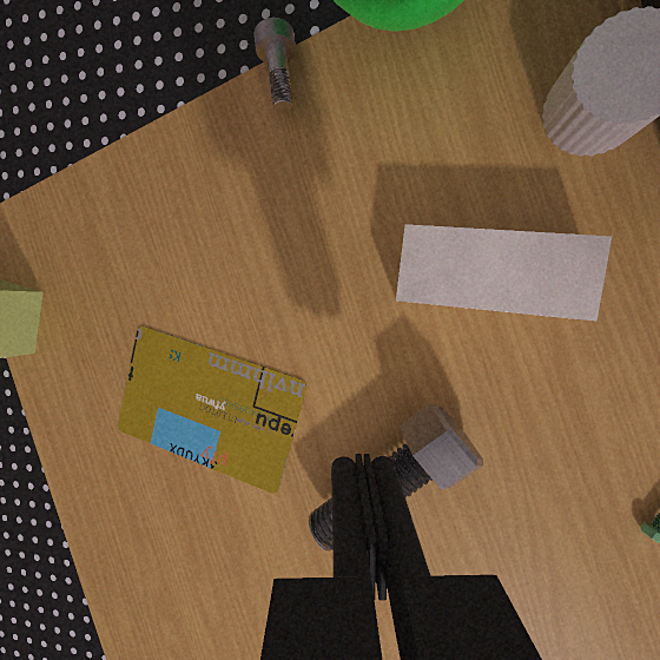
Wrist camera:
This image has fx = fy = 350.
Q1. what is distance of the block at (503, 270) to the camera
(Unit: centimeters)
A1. 11.2 centimeters

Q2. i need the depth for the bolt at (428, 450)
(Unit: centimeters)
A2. 11.4 centimeters

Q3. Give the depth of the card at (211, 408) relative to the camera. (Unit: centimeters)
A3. 15.7 centimeters

